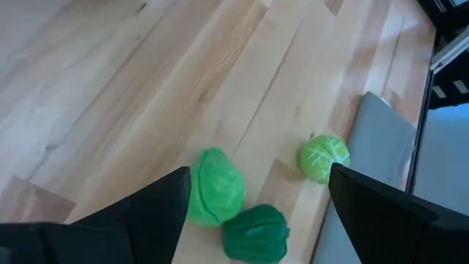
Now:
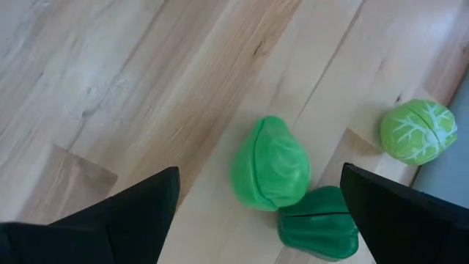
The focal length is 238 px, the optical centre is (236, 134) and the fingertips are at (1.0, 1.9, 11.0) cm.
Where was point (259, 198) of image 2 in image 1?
[204, 212]
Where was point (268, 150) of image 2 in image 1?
[210, 173]
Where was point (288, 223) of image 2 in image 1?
[232, 235]
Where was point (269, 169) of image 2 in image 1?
[212, 188]
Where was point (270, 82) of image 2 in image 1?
[213, 122]
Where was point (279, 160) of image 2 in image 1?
[219, 180]
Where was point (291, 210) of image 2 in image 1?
[233, 225]
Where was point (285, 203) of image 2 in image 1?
[226, 216]
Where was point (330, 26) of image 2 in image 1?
[258, 80]
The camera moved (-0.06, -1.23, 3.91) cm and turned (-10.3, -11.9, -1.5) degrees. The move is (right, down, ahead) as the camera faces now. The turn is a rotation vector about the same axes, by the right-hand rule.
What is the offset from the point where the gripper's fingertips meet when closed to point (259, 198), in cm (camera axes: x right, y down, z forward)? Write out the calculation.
In image 1: (204, 212)
Lens distortion: small
Corrected for the turn = (204, 212) rotated by (10.3, 11.9, 1.5) degrees = (253, 166)
Disparity in y = 166 − 198 = -32 px
Pixels from centre = 166 − 134 = 32 px
Depth = (focal length × move down − pixels from centre × move ahead) ÷ disparity = (238 × (-1.23) − 32 × 3.91) ÷ (-32) = (-292.74 − 125.12) ÷ (-32) = -417.86 ÷ (-32) = 13.1 cm
Right of the camera = (x − centre x) × depth ÷ focal length = (259 − 236) × 13.1 ÷ 238 = 1.3 cm
Down from the camera = (y − centre y) × depth ÷ focal length = (198 − 134) × 13.1 ÷ 238 = 3.5 cm
Offset = (right, down, depth) − fingertips = (1.3, 3.5, 13.1) − (1.0, 1.9, 11.0) = (0.3, 1.6, 2.1) cm
If I closed now, would that point be between the fingertips? no
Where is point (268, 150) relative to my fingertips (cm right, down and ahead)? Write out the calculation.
In image 1: (210, 173)
Lens distortion: small
Corrected for the turn = (210, 173) rotated by (10.3, 11.9, 1.5) degrees = (259, 130)
Disparity in y = 130 − 150 = -20 px
Pixels from centre = 130 − 134 = -4 px
Depth = (focal length × move down − pixels from centre × move ahead) ÷ disparity = (238 × (-1.23) − (-4) × 3.91) ÷ (-20) = (-292.74 − (-15.64)) ÷ (-20) = -277.1 ÷ (-20) = 13.9 cm
Right of the camera = (x − centre x) × depth ÷ focal length = (268 − 236) × 13.9 ÷ 238 = 1.9 cm
Down from the camera = (y − centre y) × depth ÷ focal length = (150 − 134) × 13.9 ÷ 238 = 0.9 cm
Offset = (right, down, depth) − fingertips = (1.9, 0.9, 13.9) − (1.0, 1.9, 11.0) = (0.9, -1.0, 2.9) cm
If I closed now, would that point be between the fingertips? no
